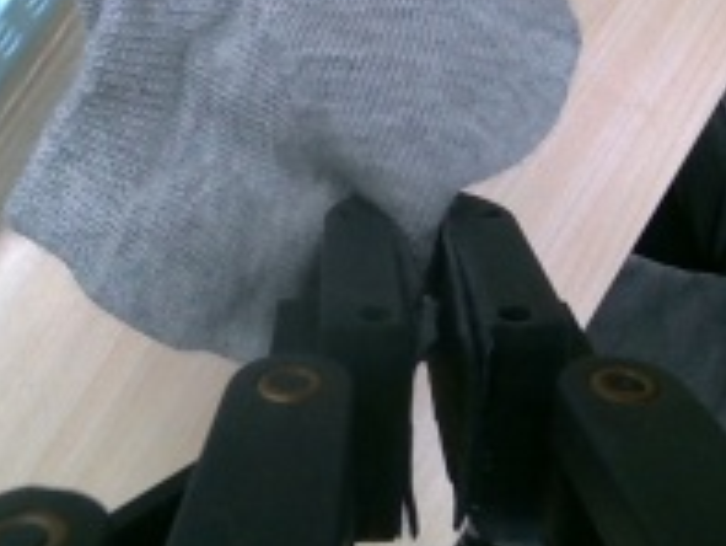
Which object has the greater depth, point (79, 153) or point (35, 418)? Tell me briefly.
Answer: My answer is point (35, 418).
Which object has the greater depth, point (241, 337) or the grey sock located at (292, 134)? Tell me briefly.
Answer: My answer is point (241, 337).
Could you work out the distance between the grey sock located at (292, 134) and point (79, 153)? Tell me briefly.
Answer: About 3.0 cm.
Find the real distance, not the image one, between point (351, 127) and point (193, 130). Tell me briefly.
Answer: Somewhere around 2.3 cm.
